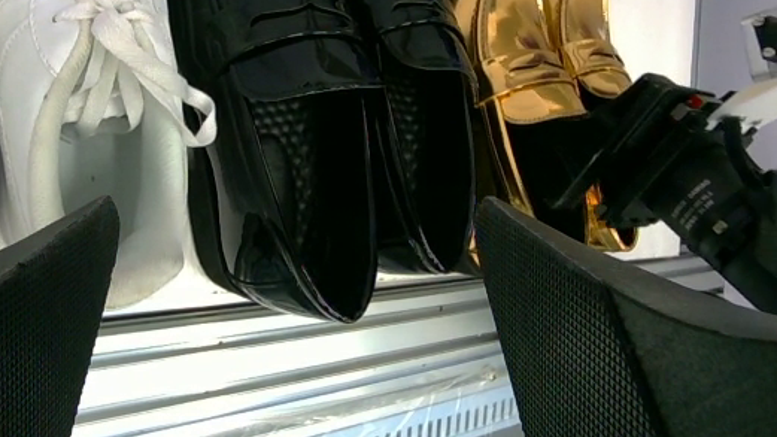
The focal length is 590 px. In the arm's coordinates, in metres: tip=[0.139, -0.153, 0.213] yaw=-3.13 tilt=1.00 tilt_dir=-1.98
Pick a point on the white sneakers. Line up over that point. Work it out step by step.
White sneakers: at (55, 12)
Where the gripper would land: (142, 188)
Error right in the image ≈ -0.040 m
Error up in the image ≈ 0.066 m
Image right, in the arm's axes = (cos(yaw), sin(yaw)) = (cos(-3.13), sin(-3.13)) = (-1.000, -0.012)
Image up, in the arm's axes = (-sin(yaw), cos(yaw)) = (0.012, -1.000)
Move = error right * image right + error up * image up = -0.040 * (-1.000, -0.012) + 0.066 * (0.012, -1.000) = (0.041, -0.066) m
Goal = tip + move = (0.139, -0.153) + (0.041, -0.066) = (0.180, -0.219) m
Length of the move = sqrt(0.041^2 + (-0.066)^2) = 0.078 m
Lined up before moving (within 0.02 m)? 0.078 >= 0.02, so no
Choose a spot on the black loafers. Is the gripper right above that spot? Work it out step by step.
Black loafers: at (322, 70)
Where the gripper would land: (142, 188)
Error right in the image ≈ 0.085 m
Error up in the image ≈ 0.056 m
Image right, in the arm's axes = (cos(yaw), sin(yaw)) = (cos(-3.13), sin(-3.13)) = (-1.000, -0.012)
Image up, in the arm's axes = (-sin(yaw), cos(yaw)) = (0.012, -1.000)
Move = error right * image right + error up * image up = 0.085 * (-1.000, -0.012) + 0.056 * (0.012, -1.000) = (-0.084, -0.057) m
Goal = tip + move = (0.139, -0.153) + (-0.084, -0.057) = (0.055, -0.210) m
Length of the move = sqrt((-0.084)^2 + (-0.057)^2) = 0.102 m
Lined up (within 0.02 m)? 0.102 >= 0.02, so no
